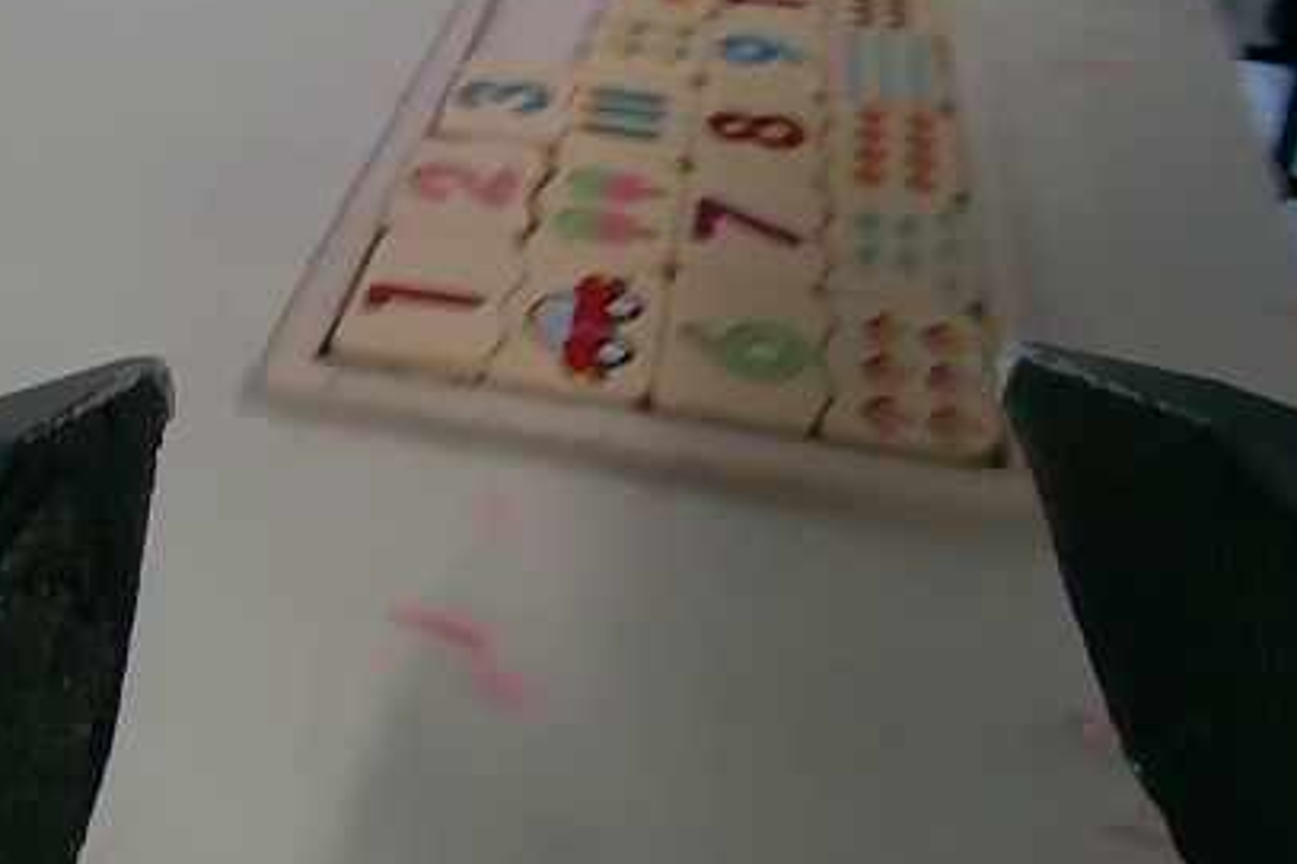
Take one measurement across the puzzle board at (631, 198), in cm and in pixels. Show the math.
True span ≈ 12.9 cm
Edge pixels: (374, 155), (1012, 262)
Span in the image = √((1012 − 374)² + (262 − 155)²) = 647 px
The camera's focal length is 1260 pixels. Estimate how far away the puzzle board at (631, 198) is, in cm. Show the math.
Distance = focal length × true span ÷ span in the image = 1260 × 12.9 ÷ 647 = 25.1 cm
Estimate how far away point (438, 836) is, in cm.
15.1
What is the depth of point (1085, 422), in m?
0.091
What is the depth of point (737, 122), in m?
0.276
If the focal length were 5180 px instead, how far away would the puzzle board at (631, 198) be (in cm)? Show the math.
Distance = focal length × true span ÷ span in the image = 5180 × 12.9 ÷ 647 = 103.3 cm
